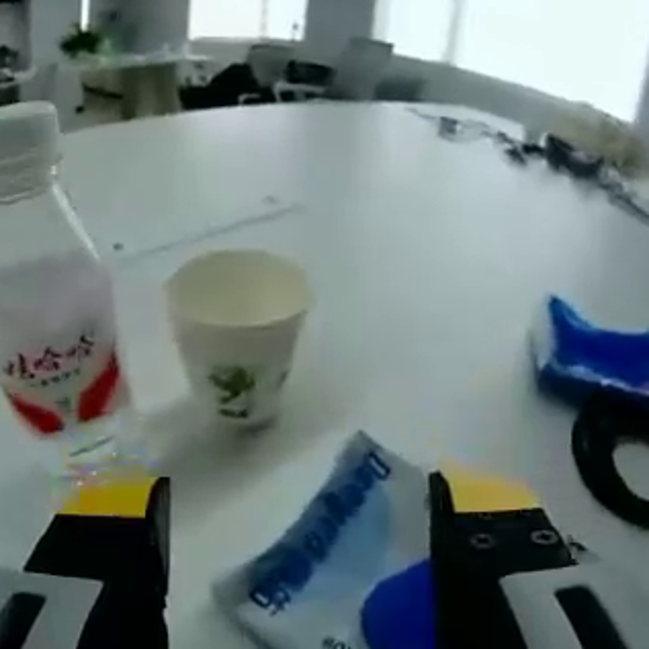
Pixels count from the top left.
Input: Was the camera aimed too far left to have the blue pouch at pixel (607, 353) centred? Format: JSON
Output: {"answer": "yes"}
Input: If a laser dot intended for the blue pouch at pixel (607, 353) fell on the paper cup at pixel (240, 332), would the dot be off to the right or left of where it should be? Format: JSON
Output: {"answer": "left"}
